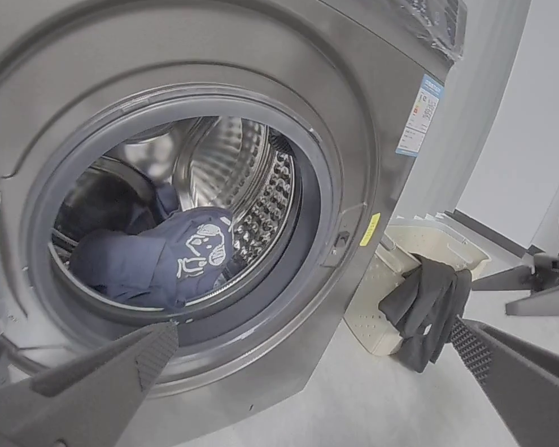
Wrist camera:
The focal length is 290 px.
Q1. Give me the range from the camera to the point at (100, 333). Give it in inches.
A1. roughly 11.1 inches

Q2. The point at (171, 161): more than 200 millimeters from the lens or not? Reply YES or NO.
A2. YES

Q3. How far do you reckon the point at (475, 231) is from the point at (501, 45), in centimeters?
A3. roughly 149.9 centimeters

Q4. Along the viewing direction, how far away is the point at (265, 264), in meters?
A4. roughly 0.437 meters

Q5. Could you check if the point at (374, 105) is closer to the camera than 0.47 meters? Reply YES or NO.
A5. YES

